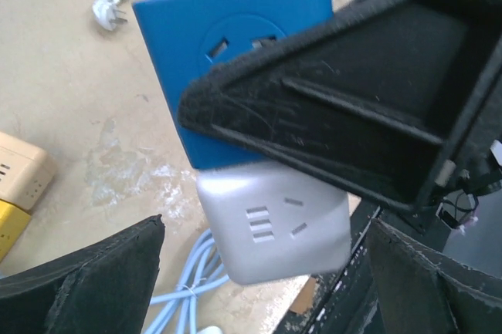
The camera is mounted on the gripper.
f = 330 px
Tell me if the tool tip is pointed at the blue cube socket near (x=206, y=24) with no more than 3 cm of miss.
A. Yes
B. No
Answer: B
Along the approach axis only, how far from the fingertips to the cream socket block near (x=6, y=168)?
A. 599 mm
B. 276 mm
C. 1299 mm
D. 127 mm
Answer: D
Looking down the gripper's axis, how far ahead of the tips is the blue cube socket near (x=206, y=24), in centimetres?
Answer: 1.7 cm
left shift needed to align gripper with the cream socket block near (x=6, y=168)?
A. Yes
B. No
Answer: A
